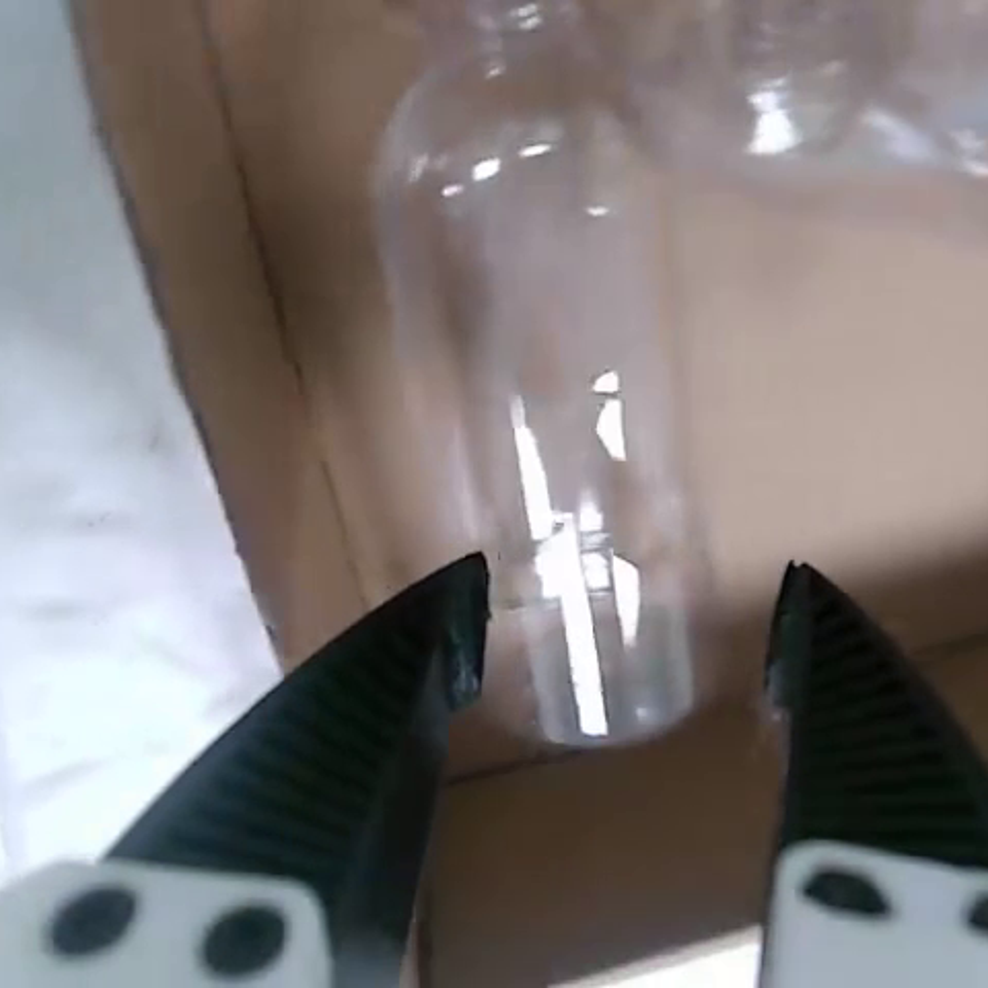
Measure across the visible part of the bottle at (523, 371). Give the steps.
Physical size ≈ 4.6 cm
Endpoints: (412, 387), (667, 351)
Size in pixels = √((667 − 412)² + (387 − 351)²) = 258 px
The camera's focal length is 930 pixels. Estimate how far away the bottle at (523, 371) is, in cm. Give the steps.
Depth = focal length × physical size ÷ size in pixels = 930 × 4.6 ÷ 258 = 16.6 cm
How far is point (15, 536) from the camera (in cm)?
15.9
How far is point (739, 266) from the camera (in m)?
0.166
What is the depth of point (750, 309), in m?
0.169
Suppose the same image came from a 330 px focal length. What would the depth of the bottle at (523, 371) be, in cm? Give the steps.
Depth = focal length × physical size ÷ size in pixels = 330 × 4.6 ÷ 258 = 5.9 cm
